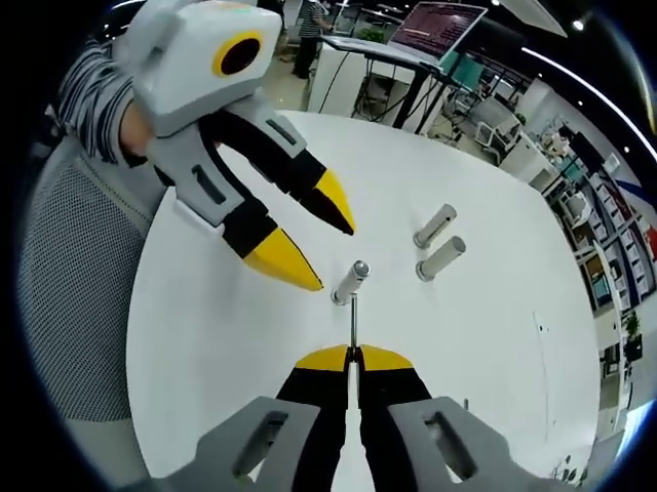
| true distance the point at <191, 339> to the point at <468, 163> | 0.629 m |
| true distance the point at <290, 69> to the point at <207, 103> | 4.110 m |
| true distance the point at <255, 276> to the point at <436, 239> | 0.229 m |
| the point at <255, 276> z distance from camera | 0.192 m |
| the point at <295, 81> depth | 2.335 m |
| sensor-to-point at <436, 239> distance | 0.275 m |
